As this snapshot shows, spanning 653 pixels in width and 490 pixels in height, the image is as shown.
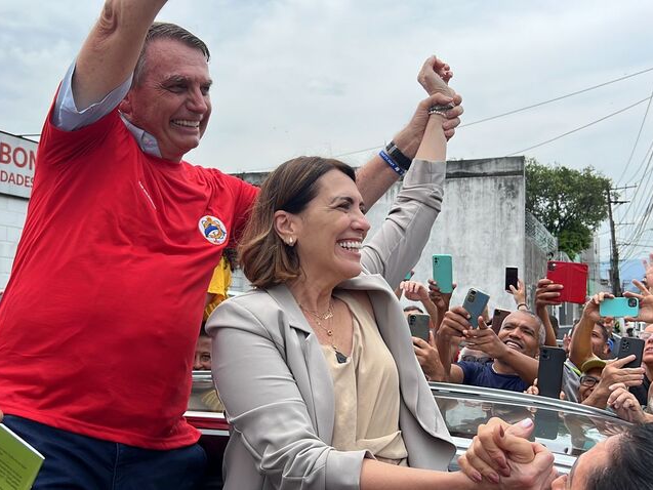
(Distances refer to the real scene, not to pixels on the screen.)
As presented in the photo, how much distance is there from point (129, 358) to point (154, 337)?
90mm

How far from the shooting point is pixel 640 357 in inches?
205

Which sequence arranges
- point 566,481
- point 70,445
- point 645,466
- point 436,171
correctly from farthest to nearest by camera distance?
point 436,171 → point 70,445 → point 566,481 → point 645,466

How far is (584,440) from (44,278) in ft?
5.91

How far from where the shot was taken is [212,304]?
13.1 feet

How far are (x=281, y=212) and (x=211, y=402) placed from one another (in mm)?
934

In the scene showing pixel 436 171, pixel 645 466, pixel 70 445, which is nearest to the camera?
pixel 645 466

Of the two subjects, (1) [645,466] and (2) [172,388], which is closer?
(1) [645,466]

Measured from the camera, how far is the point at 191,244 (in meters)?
2.44

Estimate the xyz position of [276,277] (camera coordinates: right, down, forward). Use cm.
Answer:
(-16, 10, 252)

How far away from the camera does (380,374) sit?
7.84 feet

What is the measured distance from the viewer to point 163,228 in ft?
7.80

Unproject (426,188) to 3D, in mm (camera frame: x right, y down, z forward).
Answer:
(368, -209, 2900)

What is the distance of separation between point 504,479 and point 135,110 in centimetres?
155

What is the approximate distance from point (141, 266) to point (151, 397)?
1.29 ft

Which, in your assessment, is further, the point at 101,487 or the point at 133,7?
the point at 101,487

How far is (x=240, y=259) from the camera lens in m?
2.64

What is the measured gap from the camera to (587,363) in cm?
544

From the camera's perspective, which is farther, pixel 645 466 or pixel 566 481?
pixel 566 481

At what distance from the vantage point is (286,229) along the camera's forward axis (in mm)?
2598

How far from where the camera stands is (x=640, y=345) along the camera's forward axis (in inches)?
206

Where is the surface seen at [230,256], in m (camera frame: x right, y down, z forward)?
(-0.37, 0.05, 3.03)

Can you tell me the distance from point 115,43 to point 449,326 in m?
3.02
